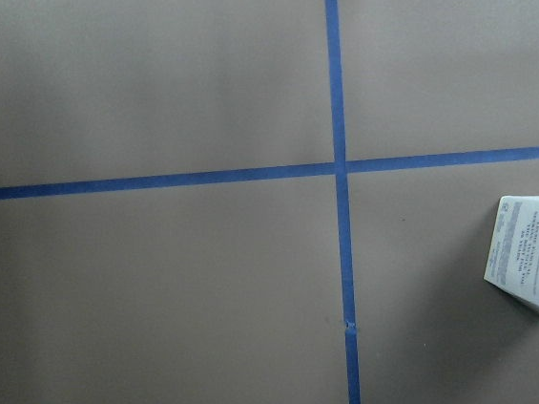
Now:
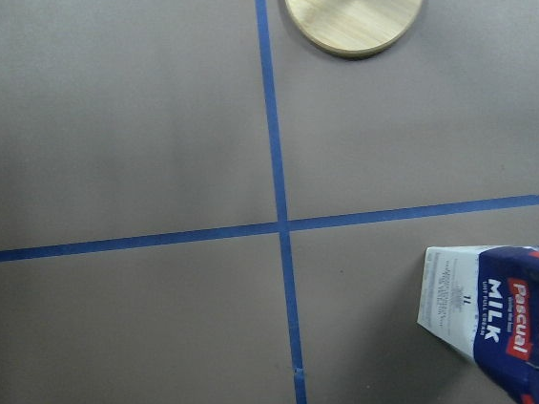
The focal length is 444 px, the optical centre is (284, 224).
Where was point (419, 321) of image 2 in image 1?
[486, 277]
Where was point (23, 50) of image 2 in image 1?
out of view
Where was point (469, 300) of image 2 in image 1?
out of view
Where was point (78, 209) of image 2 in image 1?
[110, 141]
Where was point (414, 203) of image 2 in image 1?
[491, 146]
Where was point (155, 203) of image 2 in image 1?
[197, 137]
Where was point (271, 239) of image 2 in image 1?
[326, 181]
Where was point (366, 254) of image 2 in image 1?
[433, 202]
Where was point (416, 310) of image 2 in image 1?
[483, 265]
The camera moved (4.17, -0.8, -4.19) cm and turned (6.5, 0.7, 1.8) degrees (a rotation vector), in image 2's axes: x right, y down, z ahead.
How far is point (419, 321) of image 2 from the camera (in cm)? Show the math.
Same point in image 1: (486, 277)
Lens distortion: small
With the camera's turn undone = (486, 277) rotated by (-6.5, -0.7, -1.8) degrees = (486, 322)
Shift in x = 486 − 419 = 67 px
Pixels from centre = 486 − 284 = 202 px
Depth = (focal length × move right − pixels from centre × move ahead) / shift = (444 × 4.17 − 202 × (-4.19)) / 67 = (1851.48 − (-846.38)) / 67 = 2697.86 / 67 = 40.3 cm
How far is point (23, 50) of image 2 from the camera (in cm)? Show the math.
Same point in image 1: out of view, so can't triangulate
Depth ≈ 41.2 cm
